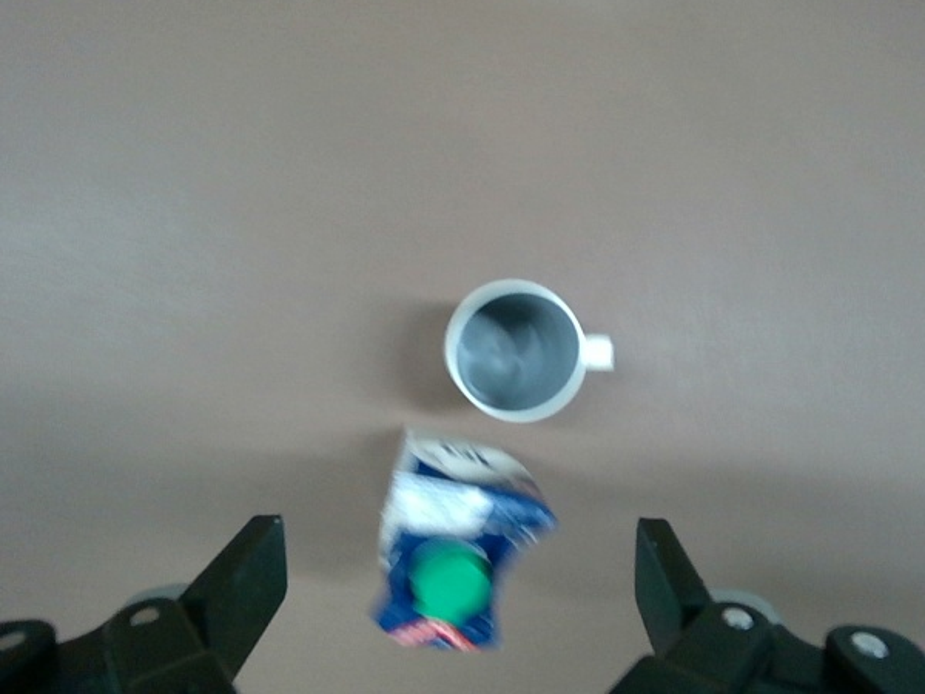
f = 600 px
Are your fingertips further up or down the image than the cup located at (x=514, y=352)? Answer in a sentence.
In the image, the fingertips appear further down.
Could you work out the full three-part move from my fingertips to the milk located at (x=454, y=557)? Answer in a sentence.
The move that takes the tool tip to the milk located at (x=454, y=557), in its own frame, is 12 mm left, 65 mm down and 134 mm forward.
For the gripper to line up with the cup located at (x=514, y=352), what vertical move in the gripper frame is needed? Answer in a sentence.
On the wrist cam picture, the cup located at (x=514, y=352) is away from where the fingers aim, vertically, by 21 mm up.
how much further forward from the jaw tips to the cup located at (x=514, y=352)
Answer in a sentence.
The cup located at (x=514, y=352) lies ahead of the gripper tips, along the gripper axis, by 286 mm.
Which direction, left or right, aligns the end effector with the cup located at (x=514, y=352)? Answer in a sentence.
Relative to my fingers, the cup located at (x=514, y=352) is on my right.
